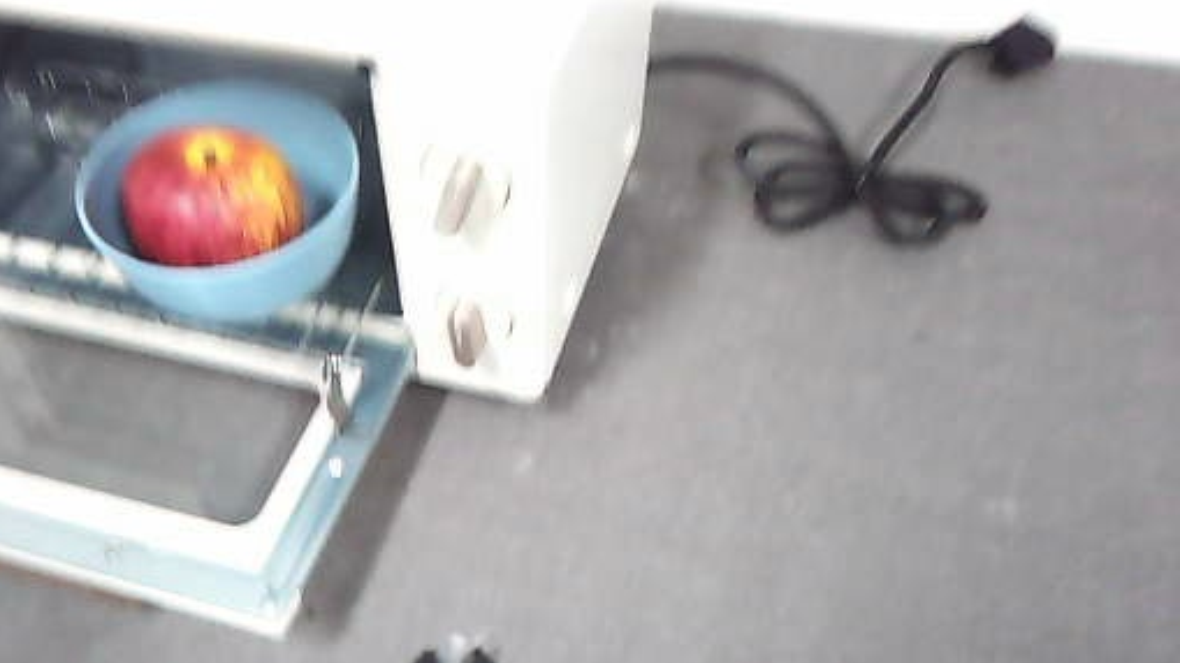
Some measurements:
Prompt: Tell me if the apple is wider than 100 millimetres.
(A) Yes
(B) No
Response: B

